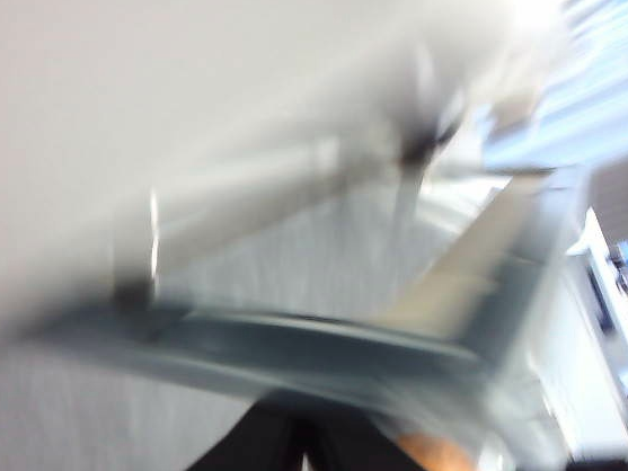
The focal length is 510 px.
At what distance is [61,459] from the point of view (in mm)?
206

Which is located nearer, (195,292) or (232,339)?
(232,339)

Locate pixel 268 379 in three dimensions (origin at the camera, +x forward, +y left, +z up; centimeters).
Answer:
(11.2, 1.0, -3.2)

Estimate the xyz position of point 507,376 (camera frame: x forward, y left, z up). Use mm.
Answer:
(138, -52, -38)

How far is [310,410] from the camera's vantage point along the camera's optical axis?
0.099 meters

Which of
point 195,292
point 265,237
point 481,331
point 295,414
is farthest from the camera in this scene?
point 265,237

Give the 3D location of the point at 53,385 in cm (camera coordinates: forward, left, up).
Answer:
(21.2, 10.9, -6.3)

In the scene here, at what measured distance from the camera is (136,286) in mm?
255

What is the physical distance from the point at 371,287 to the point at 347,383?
0.347 meters

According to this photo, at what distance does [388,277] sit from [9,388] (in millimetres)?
353

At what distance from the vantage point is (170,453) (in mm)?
246

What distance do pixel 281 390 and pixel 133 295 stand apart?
0.555 ft

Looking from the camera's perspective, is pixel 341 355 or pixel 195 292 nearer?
pixel 341 355

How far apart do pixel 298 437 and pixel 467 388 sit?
0.148 feet

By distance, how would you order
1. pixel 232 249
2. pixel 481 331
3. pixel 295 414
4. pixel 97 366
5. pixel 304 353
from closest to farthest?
pixel 295 414 < pixel 304 353 < pixel 481 331 < pixel 97 366 < pixel 232 249

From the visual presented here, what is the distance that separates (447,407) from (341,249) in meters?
0.320

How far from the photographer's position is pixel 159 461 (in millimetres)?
240

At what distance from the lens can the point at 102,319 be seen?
0.771 ft

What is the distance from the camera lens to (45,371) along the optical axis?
0.211 metres

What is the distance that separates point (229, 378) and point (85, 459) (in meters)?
0.131

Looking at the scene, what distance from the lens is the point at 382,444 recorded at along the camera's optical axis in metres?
0.080

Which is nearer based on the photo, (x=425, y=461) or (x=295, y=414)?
(x=295, y=414)

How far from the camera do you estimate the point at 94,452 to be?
21.7 cm
